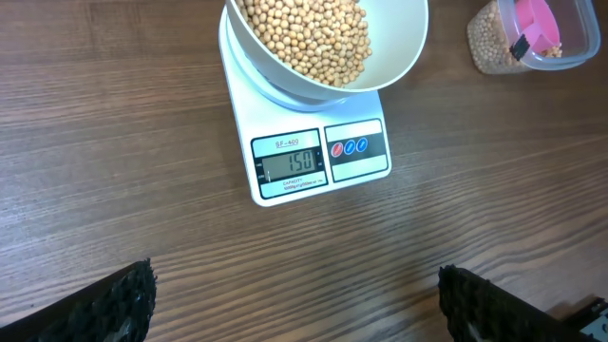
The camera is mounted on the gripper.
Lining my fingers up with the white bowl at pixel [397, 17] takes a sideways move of 8 cm right.
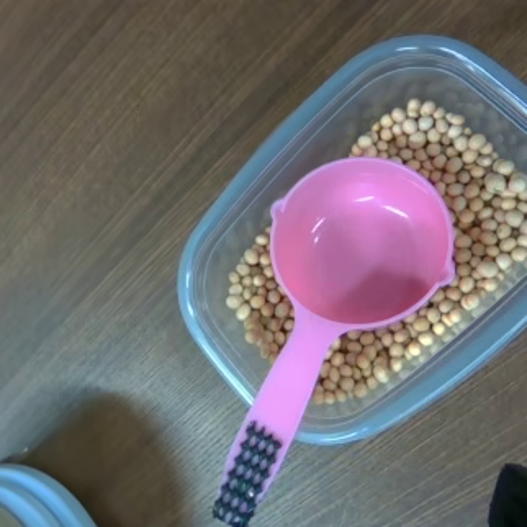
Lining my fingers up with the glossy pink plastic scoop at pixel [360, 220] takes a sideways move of 5 cm right.
